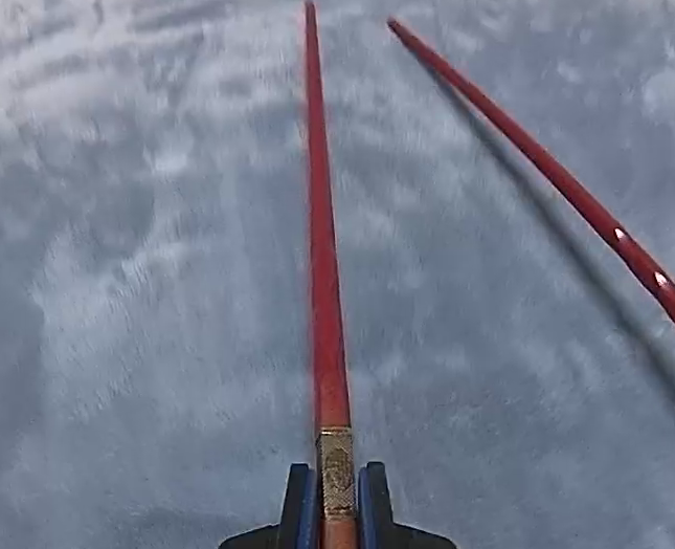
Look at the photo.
Operator: depth of the red chopstick at (323,219)
A: 18.7 cm
B: 38.4 cm
Robot: A
Operator: For this image, determine the depth of the point at (415,402).
A: 3.6 cm
B: 16.2 cm
C: 7.6 cm
Robot: B
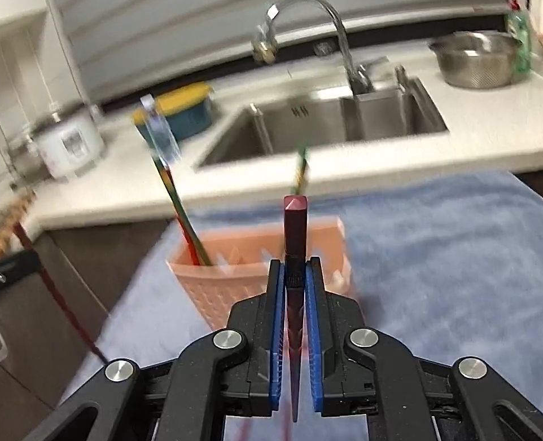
Operator: depth of the point at (311,112)
A: 54.3 cm
B: 390.3 cm
C: 202.3 cm
D: 104.8 cm
Robot: D
Operator: For this image, determine the depth of the point at (255,230).
A: 38.0 cm
B: 63.0 cm
Robot: A
